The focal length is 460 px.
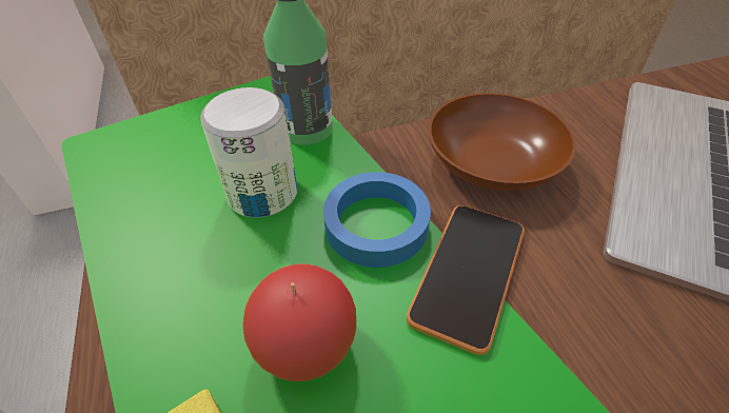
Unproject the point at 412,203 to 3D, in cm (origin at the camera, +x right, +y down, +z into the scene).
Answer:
(4.7, -0.3, 45.1)

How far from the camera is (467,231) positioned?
43.6cm

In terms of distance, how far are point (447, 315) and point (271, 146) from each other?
0.21 metres

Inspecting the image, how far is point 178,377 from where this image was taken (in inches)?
13.90

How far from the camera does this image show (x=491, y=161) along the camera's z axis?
1.672 feet

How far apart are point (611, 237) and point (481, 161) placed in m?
0.15

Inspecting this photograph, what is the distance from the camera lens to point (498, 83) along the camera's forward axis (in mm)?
1044

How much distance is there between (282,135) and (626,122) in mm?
412

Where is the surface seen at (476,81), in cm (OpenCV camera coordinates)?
(25.2, -28.1, 101.9)

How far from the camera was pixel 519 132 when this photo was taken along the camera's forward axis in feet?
1.75

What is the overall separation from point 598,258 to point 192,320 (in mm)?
366

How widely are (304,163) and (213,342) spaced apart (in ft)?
0.73

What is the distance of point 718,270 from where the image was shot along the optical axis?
0.40 metres

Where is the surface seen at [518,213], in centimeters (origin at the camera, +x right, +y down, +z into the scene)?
(15.6, 0.7, 46.2)

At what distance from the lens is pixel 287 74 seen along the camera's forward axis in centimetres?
47.1

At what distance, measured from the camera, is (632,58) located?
3.682 ft

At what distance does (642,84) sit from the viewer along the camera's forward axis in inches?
23.48

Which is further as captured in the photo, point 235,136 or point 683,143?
point 683,143

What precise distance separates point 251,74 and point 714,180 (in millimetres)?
714
